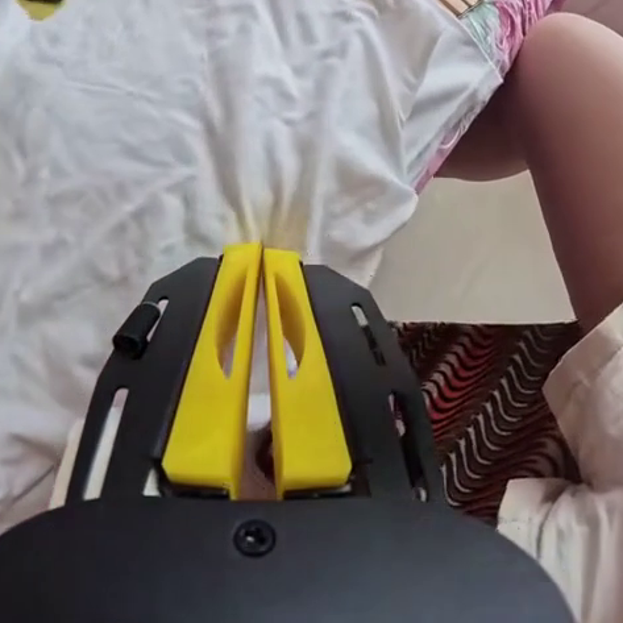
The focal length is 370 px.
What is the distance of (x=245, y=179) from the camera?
0.597 ft

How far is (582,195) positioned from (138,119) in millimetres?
355

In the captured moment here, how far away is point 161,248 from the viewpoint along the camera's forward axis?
0.553ft

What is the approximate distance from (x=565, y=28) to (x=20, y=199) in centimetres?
52.7

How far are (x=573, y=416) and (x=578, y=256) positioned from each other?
149mm

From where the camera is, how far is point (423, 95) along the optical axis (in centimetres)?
22.1

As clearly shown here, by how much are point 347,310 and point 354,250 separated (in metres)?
0.103

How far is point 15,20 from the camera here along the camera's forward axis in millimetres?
141

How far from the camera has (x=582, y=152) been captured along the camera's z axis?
0.266 metres

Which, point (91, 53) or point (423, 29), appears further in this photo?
point (423, 29)

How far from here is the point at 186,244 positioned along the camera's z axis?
0.565 feet

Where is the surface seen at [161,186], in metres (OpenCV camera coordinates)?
(-0.075, -0.061, 0.168)

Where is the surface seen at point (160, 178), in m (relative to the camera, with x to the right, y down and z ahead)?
(-0.076, -0.066, 0.168)

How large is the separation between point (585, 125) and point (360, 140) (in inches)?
9.44

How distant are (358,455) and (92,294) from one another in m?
0.147

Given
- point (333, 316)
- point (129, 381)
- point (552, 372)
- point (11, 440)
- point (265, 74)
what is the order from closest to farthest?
1. point (129, 381)
2. point (333, 316)
3. point (11, 440)
4. point (265, 74)
5. point (552, 372)

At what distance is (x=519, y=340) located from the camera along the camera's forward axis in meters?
0.357

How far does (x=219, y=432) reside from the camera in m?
0.070

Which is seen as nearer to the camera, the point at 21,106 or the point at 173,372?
the point at 173,372

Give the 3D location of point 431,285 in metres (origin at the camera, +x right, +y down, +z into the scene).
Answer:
(0.329, -0.065, 0.996)

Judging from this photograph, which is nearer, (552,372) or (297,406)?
(297,406)

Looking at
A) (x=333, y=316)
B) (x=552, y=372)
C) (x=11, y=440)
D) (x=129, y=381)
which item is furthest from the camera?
(x=552, y=372)

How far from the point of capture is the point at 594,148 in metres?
0.256
